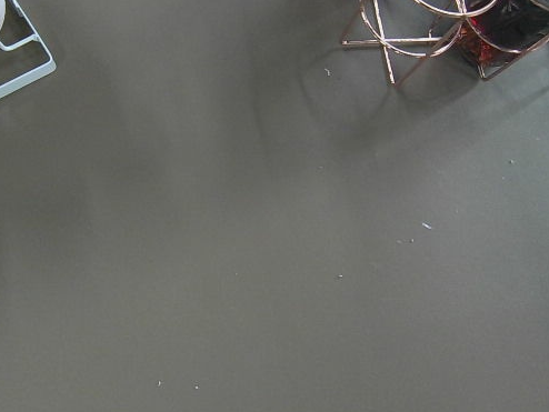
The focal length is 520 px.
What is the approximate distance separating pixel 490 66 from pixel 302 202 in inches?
8.62

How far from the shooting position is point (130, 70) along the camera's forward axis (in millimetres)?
415

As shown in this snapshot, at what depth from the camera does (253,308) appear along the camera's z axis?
0.40 meters

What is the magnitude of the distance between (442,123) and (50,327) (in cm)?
35.9

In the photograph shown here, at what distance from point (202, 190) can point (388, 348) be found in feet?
0.62

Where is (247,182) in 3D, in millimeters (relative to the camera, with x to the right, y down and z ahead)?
(-22, -19, 415)

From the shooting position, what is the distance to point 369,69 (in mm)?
457

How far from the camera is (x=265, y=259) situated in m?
0.41

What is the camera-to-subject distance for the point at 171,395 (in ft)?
1.22

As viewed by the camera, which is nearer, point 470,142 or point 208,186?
point 208,186

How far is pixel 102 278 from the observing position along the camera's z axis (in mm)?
379

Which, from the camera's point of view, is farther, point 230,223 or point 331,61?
point 331,61

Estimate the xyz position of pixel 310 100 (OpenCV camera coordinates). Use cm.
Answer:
(3.1, -9.0, 44.0)

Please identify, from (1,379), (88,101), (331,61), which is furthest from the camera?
(331,61)

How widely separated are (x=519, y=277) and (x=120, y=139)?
1.140 feet

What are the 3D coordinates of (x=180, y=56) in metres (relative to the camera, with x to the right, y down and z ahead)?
(-0.079, -0.126, 0.426)

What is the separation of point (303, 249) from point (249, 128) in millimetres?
109

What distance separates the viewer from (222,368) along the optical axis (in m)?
0.38

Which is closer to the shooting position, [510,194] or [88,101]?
[88,101]

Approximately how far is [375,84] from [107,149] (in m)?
0.23

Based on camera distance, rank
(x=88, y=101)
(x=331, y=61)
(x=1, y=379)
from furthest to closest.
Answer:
(x=331, y=61) > (x=88, y=101) > (x=1, y=379)

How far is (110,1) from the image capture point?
42.4 cm

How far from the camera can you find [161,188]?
15.79 inches
